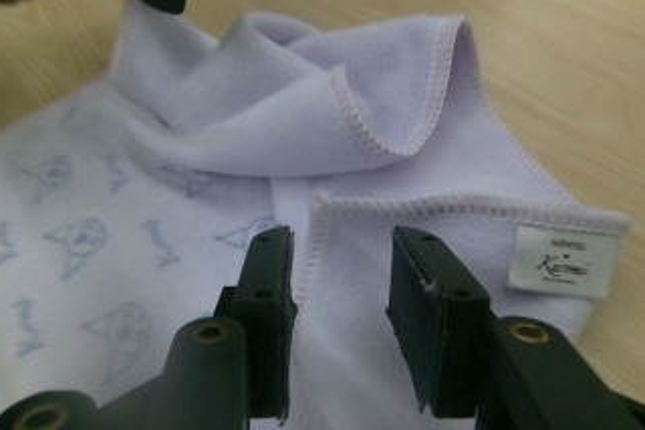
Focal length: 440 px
Taking its longest dimension, the small sewn label at column 565, row 259 measures about 2.7 cm.
Side to side, the width of the small sewn label at column 565, row 259 is about 1.7 cm.
The range from the camera to the stitched hem at column 321, row 210 is 15.4 cm.
The small sewn label at column 565, row 259 and the stitched hem at column 321, row 210 sit about 7.6 cm from each other.
Looking through the camera, the small sewn label at column 565, row 259 is about 12.1 cm away.
